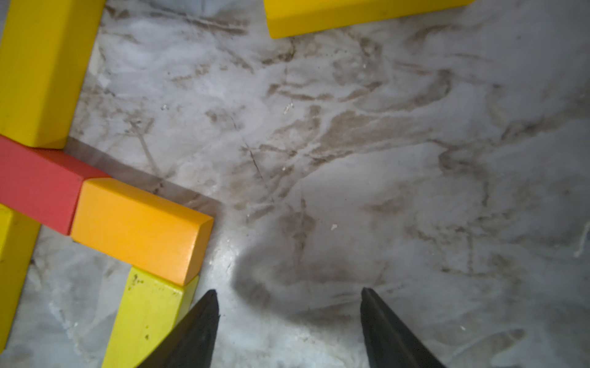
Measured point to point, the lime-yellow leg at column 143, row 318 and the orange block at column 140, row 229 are 4.1cm apart.
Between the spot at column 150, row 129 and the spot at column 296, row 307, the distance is 11.5cm.
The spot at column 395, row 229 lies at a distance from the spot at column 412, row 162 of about 3.1cm.
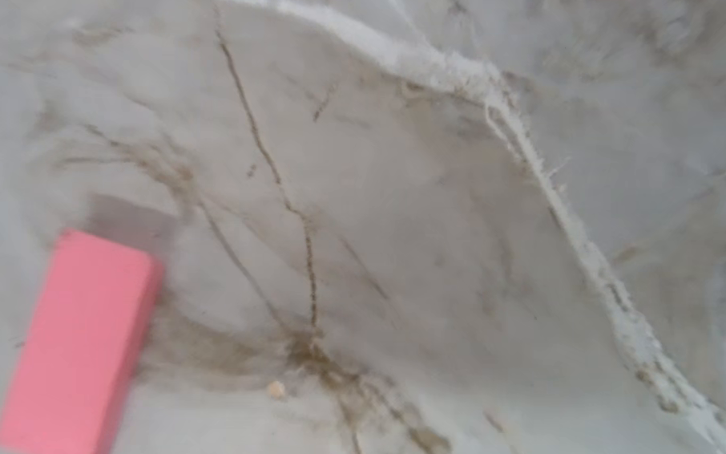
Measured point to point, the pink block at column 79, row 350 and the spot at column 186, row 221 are 4.8cm apart.
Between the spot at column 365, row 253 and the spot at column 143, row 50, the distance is 9.3cm.
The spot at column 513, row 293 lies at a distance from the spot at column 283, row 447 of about 8.4cm.
